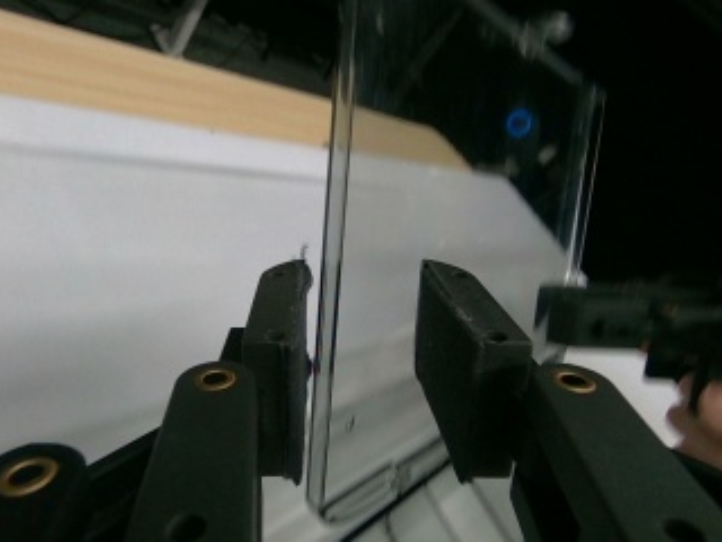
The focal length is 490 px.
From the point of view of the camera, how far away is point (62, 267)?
0.153 m

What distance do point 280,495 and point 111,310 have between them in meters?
0.082

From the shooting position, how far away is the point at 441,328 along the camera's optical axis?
9.2 centimetres

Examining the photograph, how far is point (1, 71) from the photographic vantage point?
0.709ft

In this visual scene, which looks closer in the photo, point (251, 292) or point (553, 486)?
point (553, 486)

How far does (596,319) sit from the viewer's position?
219 millimetres

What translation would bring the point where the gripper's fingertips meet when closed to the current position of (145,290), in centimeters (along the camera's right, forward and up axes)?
(-7.7, 5.5, 0.1)

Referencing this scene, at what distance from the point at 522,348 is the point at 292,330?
3.5 centimetres

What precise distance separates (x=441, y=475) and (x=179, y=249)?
0.467 ft

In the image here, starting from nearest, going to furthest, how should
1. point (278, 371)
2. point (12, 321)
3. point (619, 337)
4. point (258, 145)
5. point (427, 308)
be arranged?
point (278, 371) < point (427, 308) < point (12, 321) < point (619, 337) < point (258, 145)

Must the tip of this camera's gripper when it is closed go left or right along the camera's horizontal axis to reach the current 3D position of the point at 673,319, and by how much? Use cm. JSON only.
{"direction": "right", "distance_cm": 13.3}

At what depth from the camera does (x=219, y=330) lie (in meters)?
0.181

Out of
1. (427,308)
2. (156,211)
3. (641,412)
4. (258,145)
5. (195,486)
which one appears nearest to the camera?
(195,486)

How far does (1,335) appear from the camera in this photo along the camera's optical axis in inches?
5.07

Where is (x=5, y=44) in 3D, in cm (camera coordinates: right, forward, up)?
(-17.7, 22.8, 11.3)

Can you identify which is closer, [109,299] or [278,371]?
[278,371]

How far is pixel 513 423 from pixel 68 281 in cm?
14.1

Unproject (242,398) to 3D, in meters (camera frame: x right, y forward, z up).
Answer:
(-0.016, 0.063, -0.017)

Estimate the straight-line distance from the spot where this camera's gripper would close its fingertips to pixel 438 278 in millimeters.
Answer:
22

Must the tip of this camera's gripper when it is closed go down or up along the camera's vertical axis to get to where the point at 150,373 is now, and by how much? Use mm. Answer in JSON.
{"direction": "down", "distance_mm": 25}

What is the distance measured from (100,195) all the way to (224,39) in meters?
2.030

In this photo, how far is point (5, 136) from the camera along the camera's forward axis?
6.67 inches

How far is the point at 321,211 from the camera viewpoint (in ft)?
0.918

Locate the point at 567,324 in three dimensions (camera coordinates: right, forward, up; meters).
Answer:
(0.088, 0.216, -0.023)

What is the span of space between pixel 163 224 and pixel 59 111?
0.066 m

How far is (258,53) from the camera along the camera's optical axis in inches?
81.60
